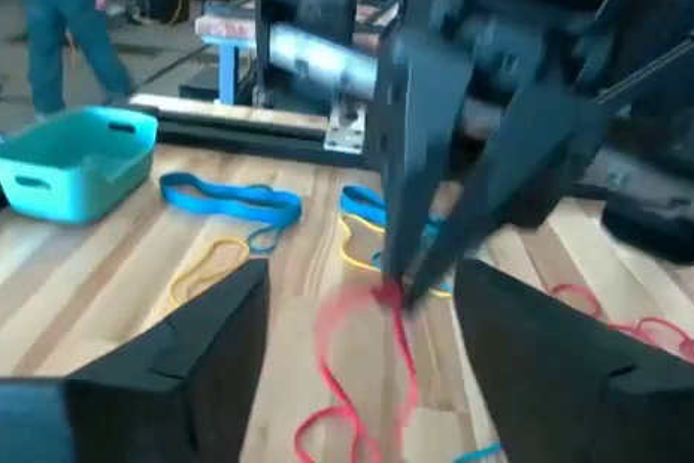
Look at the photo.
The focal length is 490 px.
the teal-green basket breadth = 15.9 cm
